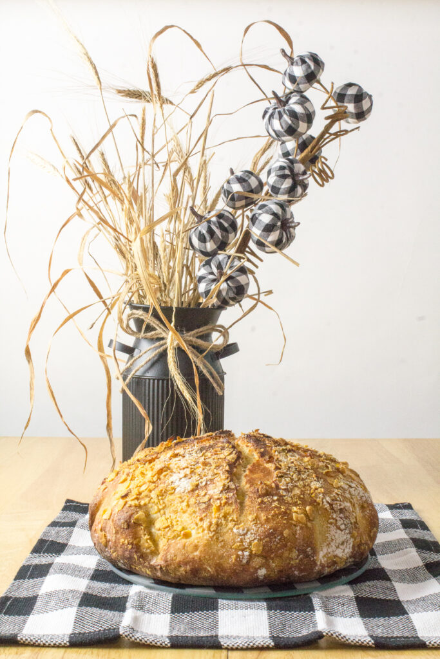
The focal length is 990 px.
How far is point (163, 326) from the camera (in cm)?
107.6
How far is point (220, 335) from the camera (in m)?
1.110
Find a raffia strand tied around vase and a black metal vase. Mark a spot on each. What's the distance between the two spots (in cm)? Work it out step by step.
Raffia strand tied around vase: at (171, 349), depth: about 105.4 cm
Black metal vase: at (163, 385), depth: about 108.5 cm
Difference across the image: about 4.2 cm
Depth difference = 108.5 - 105.4 = 3.1 cm
Straight-line distance = sqrt(difference across the image^2 + depth difference^2) = sqrt(4.2^2 + 3.1^2) = 5.2 cm
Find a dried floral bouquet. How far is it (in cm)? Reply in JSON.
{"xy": [196, 212], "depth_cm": 103.3}
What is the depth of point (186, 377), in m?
1.084
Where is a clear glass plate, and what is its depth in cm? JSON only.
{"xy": [247, 591], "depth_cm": 89.5}
